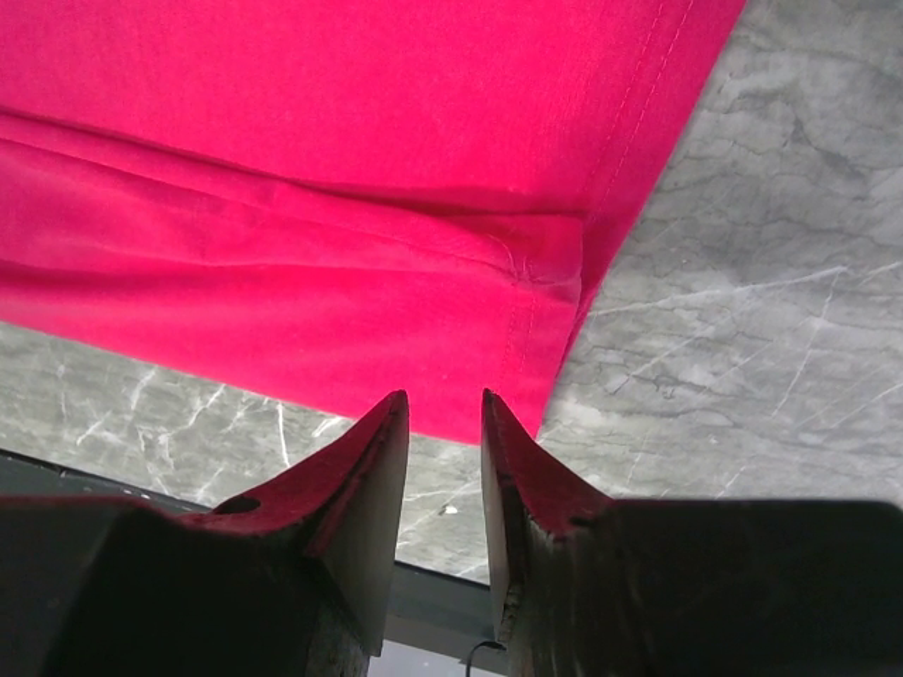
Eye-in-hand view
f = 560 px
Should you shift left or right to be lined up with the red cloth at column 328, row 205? Left.
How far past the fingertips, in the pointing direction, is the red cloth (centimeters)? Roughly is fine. About 6 cm.
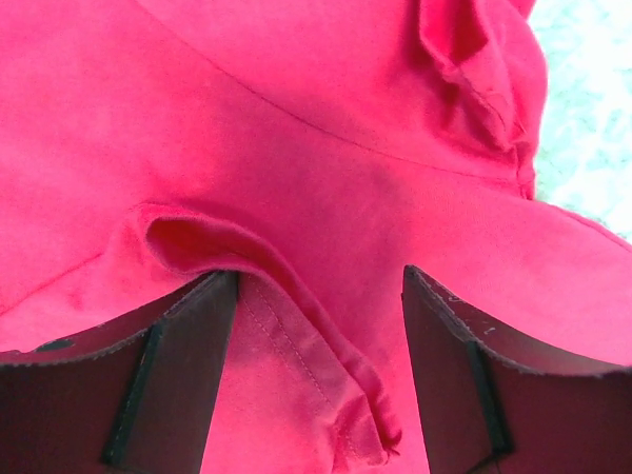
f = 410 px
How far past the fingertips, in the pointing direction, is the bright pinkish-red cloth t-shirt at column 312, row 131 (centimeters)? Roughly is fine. About 4 cm.
